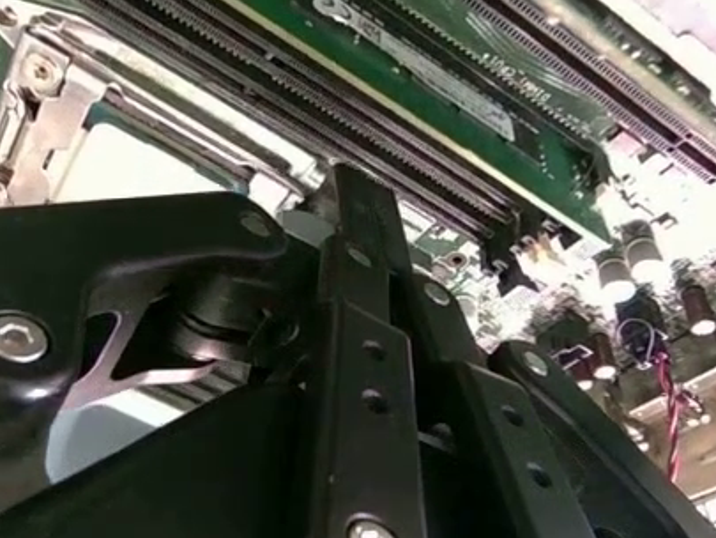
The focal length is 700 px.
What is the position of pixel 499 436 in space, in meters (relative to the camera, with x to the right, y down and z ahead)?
(0.017, 0.020, 0.086)

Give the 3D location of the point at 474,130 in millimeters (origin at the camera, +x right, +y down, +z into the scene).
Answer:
(22, -26, 132)

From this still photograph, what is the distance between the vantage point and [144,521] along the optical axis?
0.202 ft

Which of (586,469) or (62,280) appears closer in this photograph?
(62,280)

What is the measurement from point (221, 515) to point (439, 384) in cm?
4.2

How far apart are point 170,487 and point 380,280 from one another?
55 mm

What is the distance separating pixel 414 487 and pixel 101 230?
51 millimetres

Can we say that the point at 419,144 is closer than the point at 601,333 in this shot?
Yes

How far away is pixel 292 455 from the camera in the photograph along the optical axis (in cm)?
7.7

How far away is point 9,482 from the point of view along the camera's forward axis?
2.61 inches

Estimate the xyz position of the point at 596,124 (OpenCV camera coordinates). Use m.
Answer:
(0.053, -0.032, 0.159)

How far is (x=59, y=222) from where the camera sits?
0.286ft

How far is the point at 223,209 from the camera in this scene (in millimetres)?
110

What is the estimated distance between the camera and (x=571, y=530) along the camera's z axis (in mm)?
78

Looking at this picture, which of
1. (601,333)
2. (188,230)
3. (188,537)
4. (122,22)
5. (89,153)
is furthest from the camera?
(601,333)

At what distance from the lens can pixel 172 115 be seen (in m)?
0.163

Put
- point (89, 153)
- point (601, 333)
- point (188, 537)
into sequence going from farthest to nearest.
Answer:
point (601, 333)
point (89, 153)
point (188, 537)

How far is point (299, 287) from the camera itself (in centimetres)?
11.2

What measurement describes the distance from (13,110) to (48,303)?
107mm

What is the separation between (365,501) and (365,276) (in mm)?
48

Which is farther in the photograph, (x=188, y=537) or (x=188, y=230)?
(x=188, y=230)

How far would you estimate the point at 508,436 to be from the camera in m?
0.087

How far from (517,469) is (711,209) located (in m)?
0.119
